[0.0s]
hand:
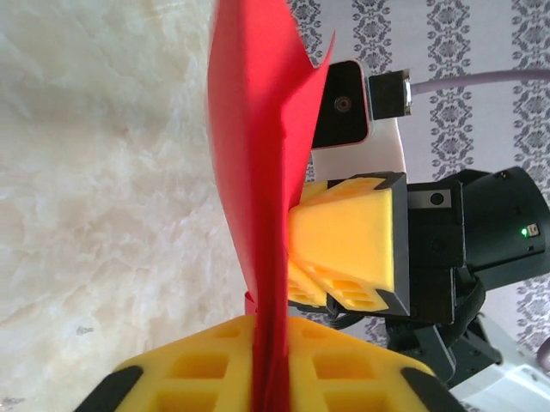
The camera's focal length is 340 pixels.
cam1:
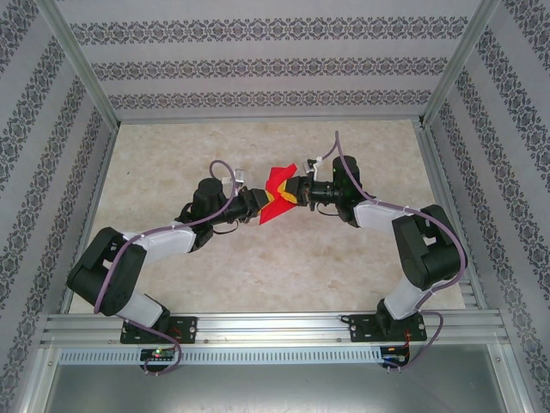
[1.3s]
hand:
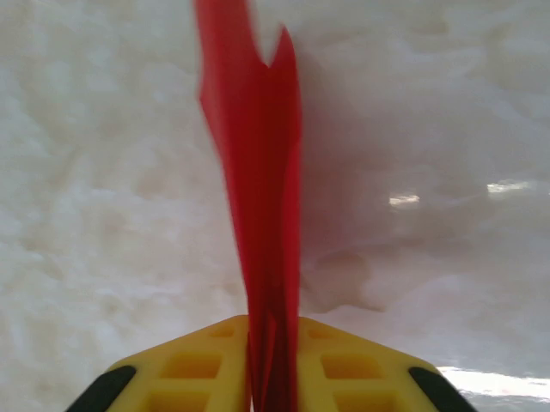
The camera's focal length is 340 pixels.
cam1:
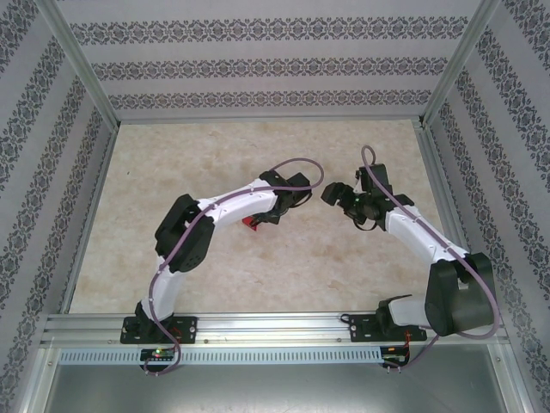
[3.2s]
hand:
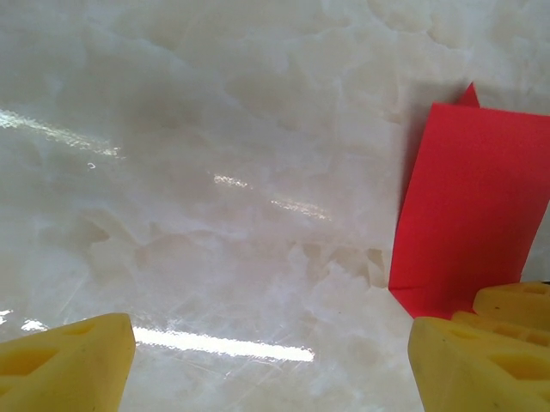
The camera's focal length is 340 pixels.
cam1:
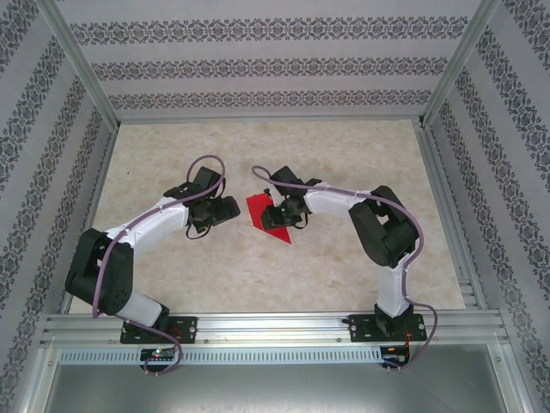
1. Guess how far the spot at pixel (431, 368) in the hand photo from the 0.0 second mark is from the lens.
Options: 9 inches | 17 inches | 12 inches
9 inches
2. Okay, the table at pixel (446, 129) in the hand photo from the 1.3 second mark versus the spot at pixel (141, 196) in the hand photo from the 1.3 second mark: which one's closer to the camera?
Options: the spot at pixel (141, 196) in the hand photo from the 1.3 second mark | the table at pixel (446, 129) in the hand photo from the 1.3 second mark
the table at pixel (446, 129) in the hand photo from the 1.3 second mark
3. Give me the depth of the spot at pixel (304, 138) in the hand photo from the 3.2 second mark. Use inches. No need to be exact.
6 inches
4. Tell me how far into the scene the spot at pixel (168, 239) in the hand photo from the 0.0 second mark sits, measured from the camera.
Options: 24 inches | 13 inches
13 inches
